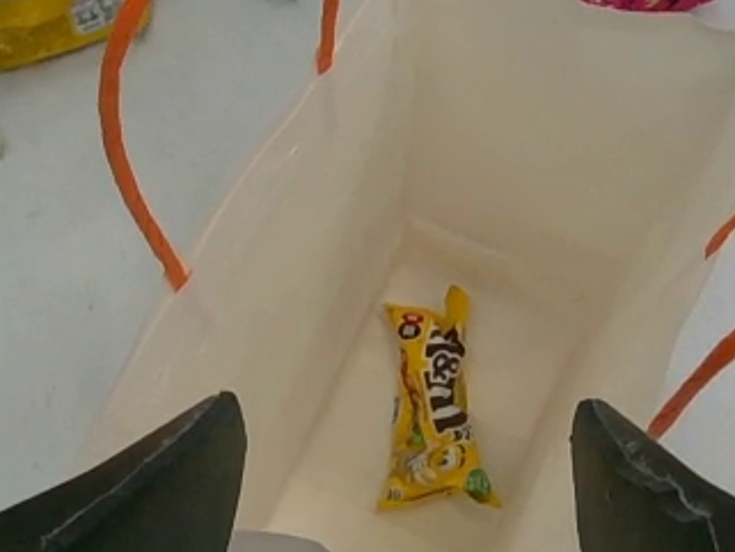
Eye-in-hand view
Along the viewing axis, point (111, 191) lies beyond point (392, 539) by 0.084 metres.
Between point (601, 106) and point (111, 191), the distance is 0.321 metres.
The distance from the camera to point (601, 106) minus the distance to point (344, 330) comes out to -0.138 metres.
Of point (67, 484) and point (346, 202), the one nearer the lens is point (67, 484).
